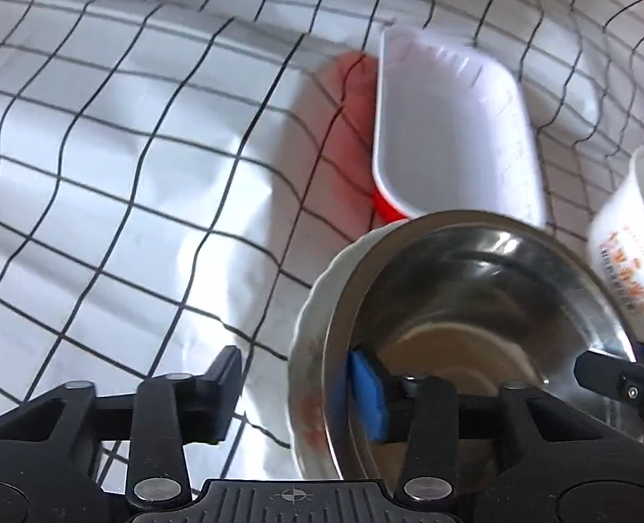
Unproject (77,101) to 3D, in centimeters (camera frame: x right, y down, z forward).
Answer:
(-13.6, -9.0, 22.0)

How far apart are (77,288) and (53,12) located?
0.647 ft

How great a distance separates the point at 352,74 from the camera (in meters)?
0.298

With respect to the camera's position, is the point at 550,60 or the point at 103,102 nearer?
the point at 103,102

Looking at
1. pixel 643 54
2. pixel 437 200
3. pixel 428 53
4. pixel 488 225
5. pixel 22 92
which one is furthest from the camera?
pixel 643 54

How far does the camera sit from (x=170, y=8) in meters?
0.266

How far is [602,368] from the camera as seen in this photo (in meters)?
0.173

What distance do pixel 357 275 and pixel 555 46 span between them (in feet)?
1.101

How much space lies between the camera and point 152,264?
218 mm

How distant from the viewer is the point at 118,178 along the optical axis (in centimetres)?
22.0

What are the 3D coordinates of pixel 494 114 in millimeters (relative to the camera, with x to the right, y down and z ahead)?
(137, -114, 331)

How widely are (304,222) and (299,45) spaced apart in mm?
134

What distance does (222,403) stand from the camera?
0.330 feet

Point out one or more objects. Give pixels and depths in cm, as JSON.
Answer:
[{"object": "black-checked white tablecloth", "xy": [46, 160], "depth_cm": 21.6}, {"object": "white floral plate", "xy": [309, 332], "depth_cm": 15.2}]

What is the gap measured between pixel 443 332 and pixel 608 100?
33.5cm

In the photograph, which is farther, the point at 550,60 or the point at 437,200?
the point at 550,60

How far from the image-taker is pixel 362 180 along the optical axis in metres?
0.281

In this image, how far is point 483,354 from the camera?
0.672 ft
